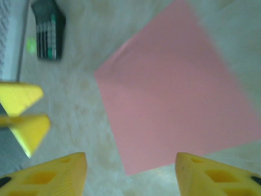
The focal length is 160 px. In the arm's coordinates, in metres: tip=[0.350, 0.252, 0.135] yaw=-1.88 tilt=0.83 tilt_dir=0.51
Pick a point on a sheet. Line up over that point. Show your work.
Sheet: at (175, 90)
Spot straight below the gripper: (197, 135)
Offset right in the picture ~ -0.024 m
Offset up in the picture ~ 0.056 m
Picture right, in the arm's axes = (cos(yaw), sin(yaw)) = (cos(-1.88), sin(-1.88)) = (-0.304, -0.953)
Picture up, in the arm's axes = (-sin(yaw), cos(yaw)) = (0.953, -0.304)
Move = offset right * picture right + offset up * picture up = -0.024 * (-0.304, -0.953) + 0.056 * (0.953, -0.304) = (0.061, 0.006) m
Target = tip + move = (0.350, 0.252) + (0.061, 0.006) = (0.411, 0.258) m
Length of the move = sqrt(0.061**2 + 0.006**2) = 0.061 m
Lined up before the move (within 0.02 m)? 0.061 >= 0.02, so no
